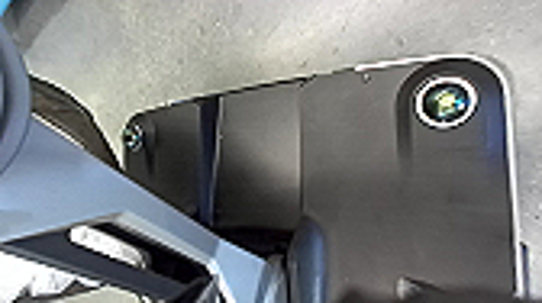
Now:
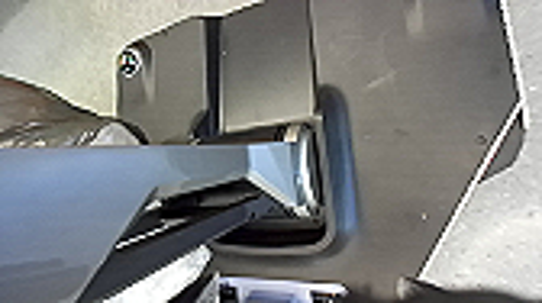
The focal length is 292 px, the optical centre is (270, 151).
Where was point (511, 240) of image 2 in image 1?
out of view
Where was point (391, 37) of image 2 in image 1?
[380, 189]
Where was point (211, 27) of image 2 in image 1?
[207, 111]
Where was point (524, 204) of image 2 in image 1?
out of view
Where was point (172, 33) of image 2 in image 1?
[172, 111]
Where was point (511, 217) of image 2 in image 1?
out of view
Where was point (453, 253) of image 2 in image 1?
out of view
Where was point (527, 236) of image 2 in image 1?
out of view
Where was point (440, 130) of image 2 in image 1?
out of view
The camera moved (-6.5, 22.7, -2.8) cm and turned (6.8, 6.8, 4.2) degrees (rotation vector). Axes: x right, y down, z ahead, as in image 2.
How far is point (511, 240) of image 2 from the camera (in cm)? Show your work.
Same point in image 1: out of view, so can't triangulate
Depth by eye ≈ 55.2 cm
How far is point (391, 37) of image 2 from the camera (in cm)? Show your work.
Same point in image 1: (380, 189)
Lens distortion: small
With the camera's turn undone = (380, 189) rotated by (-6.8, -6.8, -4.2) degrees = (347, 216)
Parallax in y = 216 - 37 = 179 px
Pixels from centre = 216 - 151 = 65 px
Depth = (focal length · move down - pixels from centre · move ahead) / parallax = (292 · 22.7 - 65 · (-2.8)) / 179 = (6628.4 - (-182)) / 179 = 6810.4 / 179 = 38.0 cm
